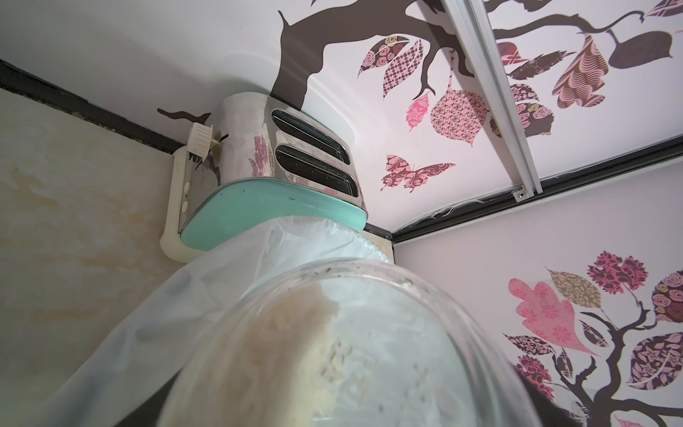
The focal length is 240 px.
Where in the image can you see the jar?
(369, 332)

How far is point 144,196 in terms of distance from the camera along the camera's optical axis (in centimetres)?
31.9

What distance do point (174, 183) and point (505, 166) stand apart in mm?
686

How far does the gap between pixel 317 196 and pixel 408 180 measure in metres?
0.38

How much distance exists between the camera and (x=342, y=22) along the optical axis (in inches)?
11.18

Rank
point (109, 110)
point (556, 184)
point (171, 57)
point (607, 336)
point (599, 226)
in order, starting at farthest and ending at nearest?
1. point (556, 184)
2. point (599, 226)
3. point (607, 336)
4. point (109, 110)
5. point (171, 57)

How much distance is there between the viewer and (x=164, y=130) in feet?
1.23

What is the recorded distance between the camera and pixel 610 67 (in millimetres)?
354

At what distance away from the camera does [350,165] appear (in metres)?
0.41

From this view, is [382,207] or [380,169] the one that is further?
[382,207]

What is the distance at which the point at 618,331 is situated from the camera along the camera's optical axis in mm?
493

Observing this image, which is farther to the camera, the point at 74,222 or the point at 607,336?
the point at 607,336

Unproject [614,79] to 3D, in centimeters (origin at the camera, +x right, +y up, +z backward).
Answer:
(42.8, 18.6, -37.4)

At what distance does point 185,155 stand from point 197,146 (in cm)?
11.8

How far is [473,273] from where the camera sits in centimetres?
70.8

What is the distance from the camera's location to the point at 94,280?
0.26 metres

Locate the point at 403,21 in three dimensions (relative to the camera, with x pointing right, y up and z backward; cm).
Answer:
(7.3, 20.9, -28.9)

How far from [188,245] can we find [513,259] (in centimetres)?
75.5
